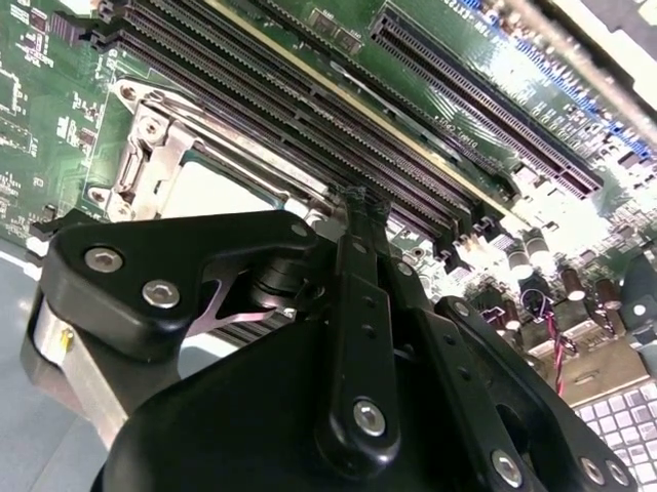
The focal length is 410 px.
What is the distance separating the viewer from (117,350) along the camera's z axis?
0.231ft

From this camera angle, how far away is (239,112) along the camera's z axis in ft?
0.454

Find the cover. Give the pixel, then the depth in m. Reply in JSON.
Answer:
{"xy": [154, 154], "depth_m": 0.149}

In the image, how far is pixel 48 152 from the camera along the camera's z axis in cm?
16.4

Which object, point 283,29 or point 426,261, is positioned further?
point 426,261

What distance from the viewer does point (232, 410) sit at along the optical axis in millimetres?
61

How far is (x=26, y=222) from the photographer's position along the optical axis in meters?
0.194

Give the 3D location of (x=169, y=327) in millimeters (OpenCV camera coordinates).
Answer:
(-27, 14, 69)

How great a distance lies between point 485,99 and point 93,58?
12.7 cm

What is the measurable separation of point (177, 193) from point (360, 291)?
0.325 feet

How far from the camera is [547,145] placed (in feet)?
0.405

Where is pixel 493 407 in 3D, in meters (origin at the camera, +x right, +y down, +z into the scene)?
(0.031, 0.031, 0.076)

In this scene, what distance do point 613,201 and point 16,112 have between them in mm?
224

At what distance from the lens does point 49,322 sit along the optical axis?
0.243 feet

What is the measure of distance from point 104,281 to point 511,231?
0.406 ft

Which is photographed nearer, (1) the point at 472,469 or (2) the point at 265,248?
(1) the point at 472,469

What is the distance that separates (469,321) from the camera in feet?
0.369

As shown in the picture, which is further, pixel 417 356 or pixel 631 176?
pixel 631 176
